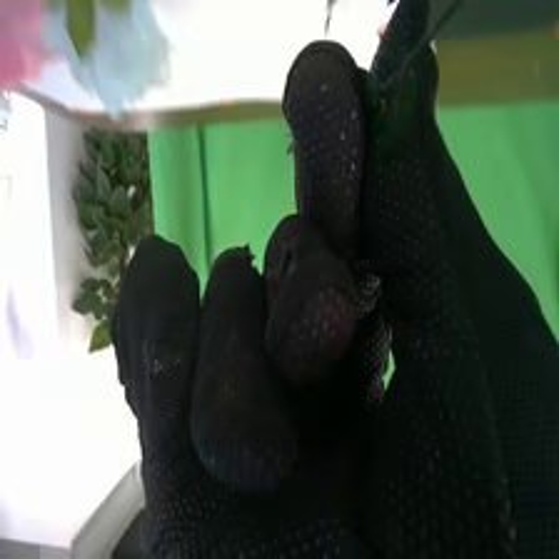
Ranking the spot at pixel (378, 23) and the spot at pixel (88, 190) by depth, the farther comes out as the spot at pixel (88, 190).
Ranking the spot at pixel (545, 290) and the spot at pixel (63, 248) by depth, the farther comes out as the spot at pixel (63, 248).
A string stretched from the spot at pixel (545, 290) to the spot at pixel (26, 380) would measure 11.4 ft.
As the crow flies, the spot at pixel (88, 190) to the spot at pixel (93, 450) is 4.6 ft.
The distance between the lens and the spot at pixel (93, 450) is 8.8 ft.
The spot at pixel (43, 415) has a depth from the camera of 8.1 ft.
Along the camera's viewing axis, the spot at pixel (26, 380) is 7.9 ft out.
